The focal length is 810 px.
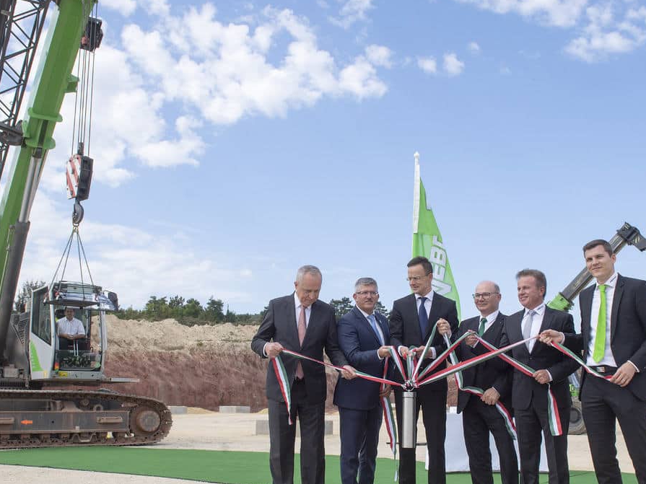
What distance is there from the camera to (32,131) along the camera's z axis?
1318 centimetres

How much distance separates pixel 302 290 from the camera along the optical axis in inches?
240

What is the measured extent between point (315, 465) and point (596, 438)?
6.76ft

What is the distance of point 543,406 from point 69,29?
10.2 meters

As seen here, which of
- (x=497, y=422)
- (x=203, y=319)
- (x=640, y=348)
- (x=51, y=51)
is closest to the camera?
(x=640, y=348)

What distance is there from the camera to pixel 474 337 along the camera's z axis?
572 cm

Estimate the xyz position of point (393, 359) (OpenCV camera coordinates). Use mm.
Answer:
(524, 882, 6000)

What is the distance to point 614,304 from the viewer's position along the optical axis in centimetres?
505

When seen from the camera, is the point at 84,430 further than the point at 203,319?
No

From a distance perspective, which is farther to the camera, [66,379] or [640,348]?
[66,379]

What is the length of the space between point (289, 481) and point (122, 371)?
32834mm

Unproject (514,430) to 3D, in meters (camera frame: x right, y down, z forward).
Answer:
(1.38, 1.36, 5.77)

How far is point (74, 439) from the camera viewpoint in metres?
14.1

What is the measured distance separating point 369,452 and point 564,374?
5.90ft

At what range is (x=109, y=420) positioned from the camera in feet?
46.8

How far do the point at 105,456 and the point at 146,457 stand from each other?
690 mm

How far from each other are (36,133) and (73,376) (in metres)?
4.10

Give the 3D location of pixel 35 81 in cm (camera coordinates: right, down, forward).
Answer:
(-464, -258, 1309)

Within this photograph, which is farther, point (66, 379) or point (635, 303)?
point (66, 379)

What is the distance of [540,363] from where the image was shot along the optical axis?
5.50 m

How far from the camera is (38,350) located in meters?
13.5

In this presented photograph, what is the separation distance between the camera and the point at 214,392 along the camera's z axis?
38.9 meters

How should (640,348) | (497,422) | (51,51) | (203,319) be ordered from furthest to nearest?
(203,319), (51,51), (497,422), (640,348)
